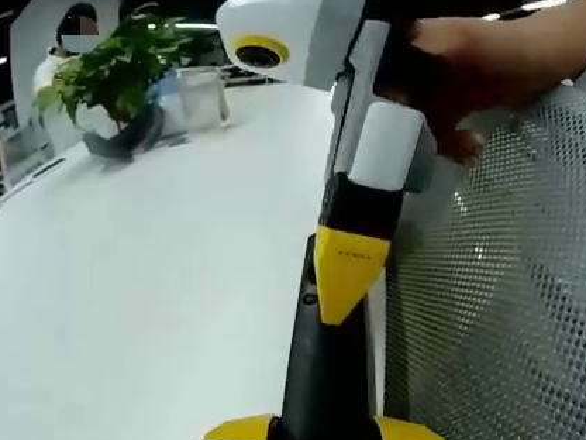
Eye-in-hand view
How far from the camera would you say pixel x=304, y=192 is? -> About 303 mm
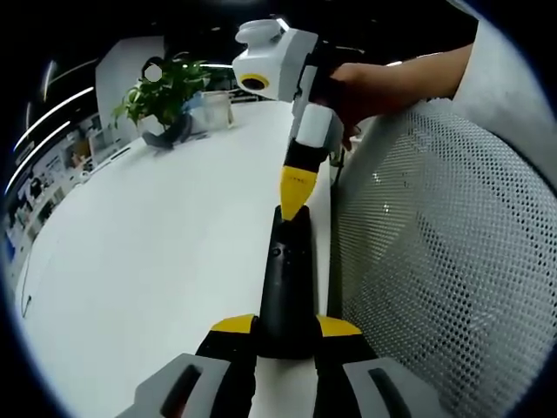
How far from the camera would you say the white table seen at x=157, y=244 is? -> About 176 mm
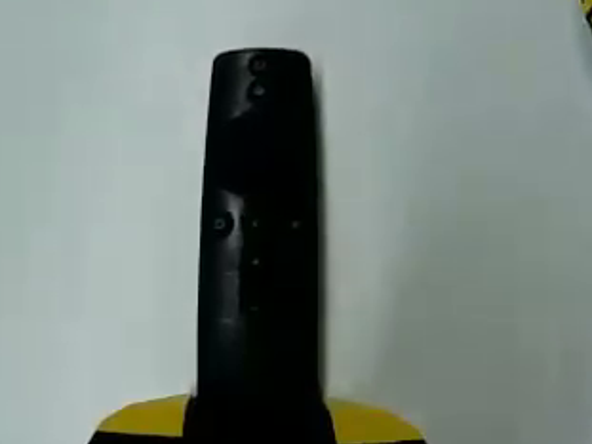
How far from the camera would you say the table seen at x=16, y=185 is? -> About 142 mm
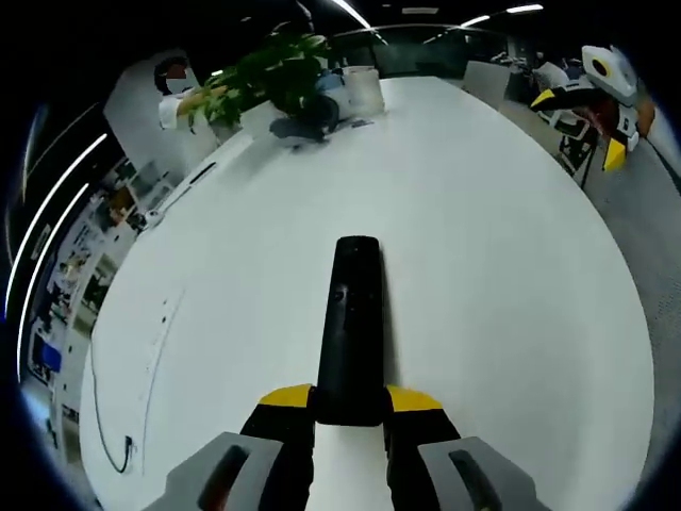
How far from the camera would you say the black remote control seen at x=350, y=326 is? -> About 128 mm
